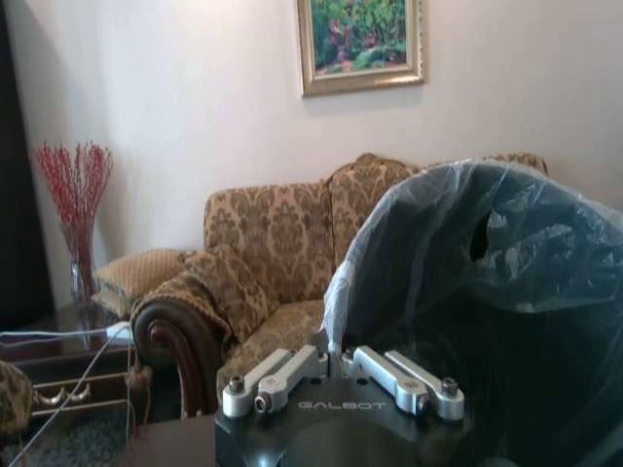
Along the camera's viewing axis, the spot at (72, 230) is 192 cm out.
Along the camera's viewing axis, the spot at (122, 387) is 138 cm out.
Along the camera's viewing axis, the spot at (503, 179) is 23 cm out.
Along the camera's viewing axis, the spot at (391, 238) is 24 cm out.
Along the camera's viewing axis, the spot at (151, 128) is 209 cm out.
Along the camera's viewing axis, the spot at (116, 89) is 207 cm out.
